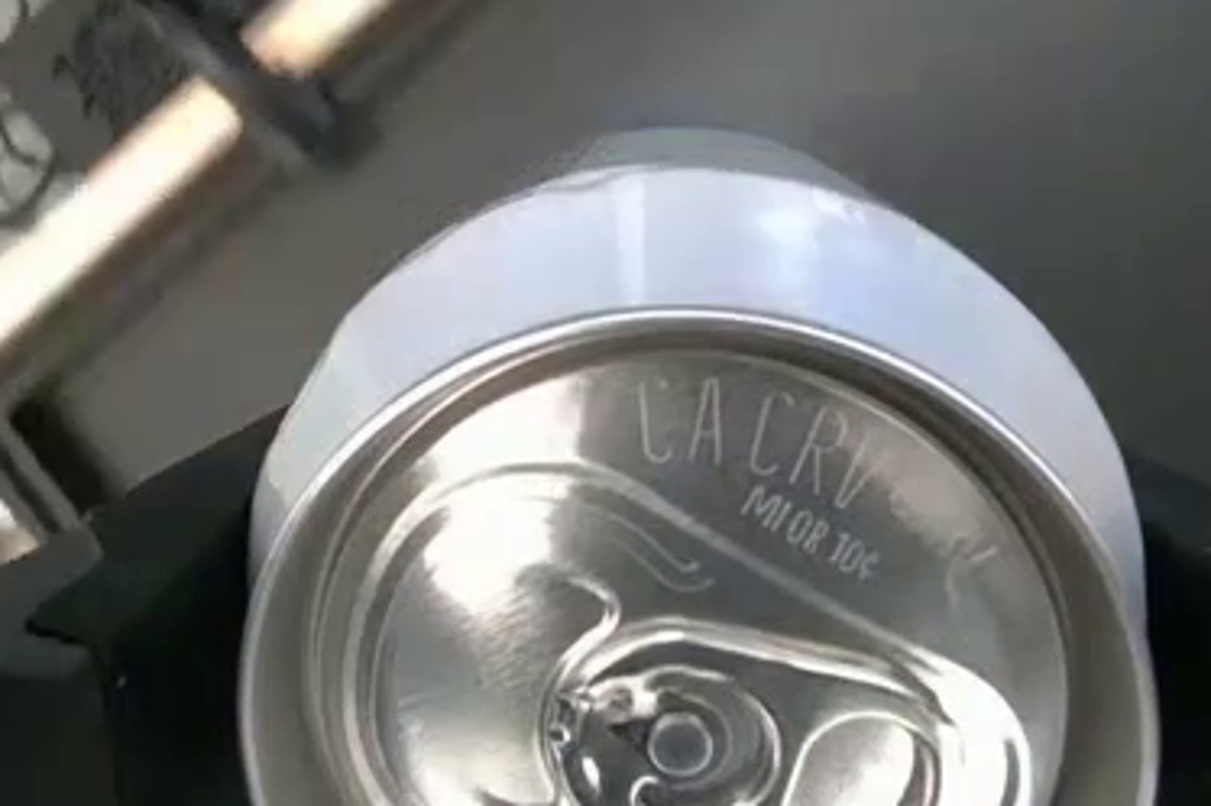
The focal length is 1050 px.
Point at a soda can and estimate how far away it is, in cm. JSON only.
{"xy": [701, 555], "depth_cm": 6.6}
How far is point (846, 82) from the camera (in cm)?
33.3
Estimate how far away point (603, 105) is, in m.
0.345
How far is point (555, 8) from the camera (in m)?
0.346
